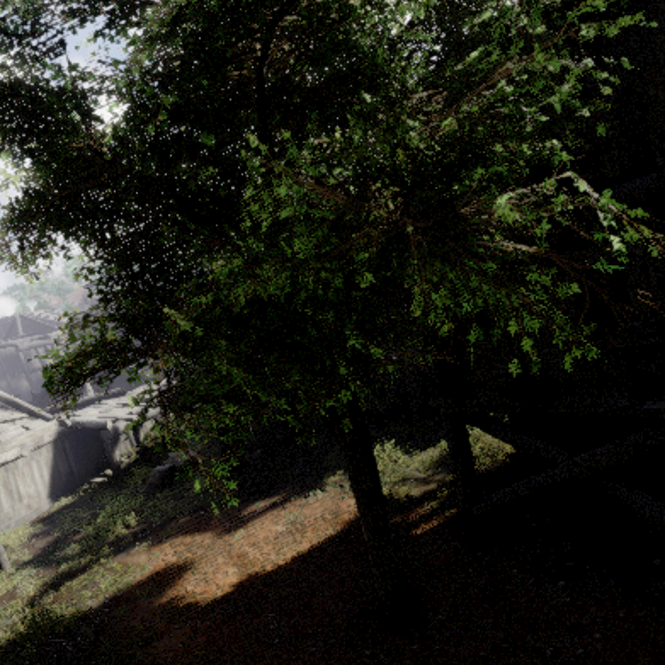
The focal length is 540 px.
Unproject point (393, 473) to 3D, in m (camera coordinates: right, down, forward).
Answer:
(1.72, 4.07, 15.30)

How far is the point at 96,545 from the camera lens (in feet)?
52.1

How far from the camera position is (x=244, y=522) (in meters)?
14.9

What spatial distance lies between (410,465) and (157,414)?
1572 cm

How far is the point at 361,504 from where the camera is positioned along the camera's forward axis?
891 centimetres

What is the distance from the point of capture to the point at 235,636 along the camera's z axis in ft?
32.1

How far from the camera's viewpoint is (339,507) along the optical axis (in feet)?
46.9

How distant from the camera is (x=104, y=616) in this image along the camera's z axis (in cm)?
1160

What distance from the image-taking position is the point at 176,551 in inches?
555

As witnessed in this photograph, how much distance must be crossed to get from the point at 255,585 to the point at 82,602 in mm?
4704

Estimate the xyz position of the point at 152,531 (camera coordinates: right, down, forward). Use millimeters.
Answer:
(-5565, 6207, 15949)

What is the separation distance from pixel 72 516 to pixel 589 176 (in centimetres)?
1950

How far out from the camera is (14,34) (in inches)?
228

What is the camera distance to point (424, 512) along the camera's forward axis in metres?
12.8

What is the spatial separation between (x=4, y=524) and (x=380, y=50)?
21.1 metres

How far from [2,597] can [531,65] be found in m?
16.9

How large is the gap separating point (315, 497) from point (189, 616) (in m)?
5.35

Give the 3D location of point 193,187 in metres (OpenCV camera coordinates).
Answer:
(-1.83, -1.85, 7.18)
